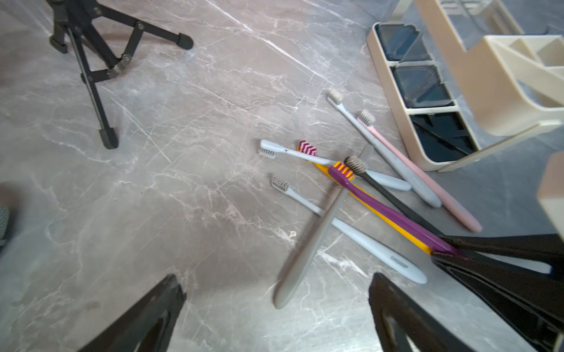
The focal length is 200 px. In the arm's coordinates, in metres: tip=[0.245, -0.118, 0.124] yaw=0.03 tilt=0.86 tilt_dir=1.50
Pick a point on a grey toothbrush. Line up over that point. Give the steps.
Grey toothbrush: at (288, 285)
Spot straight below the gripper: (263, 271)
Offset right in the picture ≈ 0.025 m
Offset up in the picture ≈ -0.012 m
Picture right, in the arm's axes = (cos(yaw), sin(yaw)) = (cos(0.03), sin(0.03)) = (1.000, 0.030)
Picture up, in the arm's axes = (-sin(yaw), cos(yaw)) = (-0.030, 1.000)
Move = offset right · picture right + offset up · picture up = 0.025 · (1.000, 0.030) + (-0.012) · (-0.030, 1.000) = (0.025, -0.011) m
New position = tip + move = (0.245, -0.118) + (0.025, -0.011) = (0.270, -0.129) m
Length of the move = √(0.025² + (-0.011)²) = 0.027 m
Lined up already (within 0.02 m)? 0.027 ≥ 0.02, so no
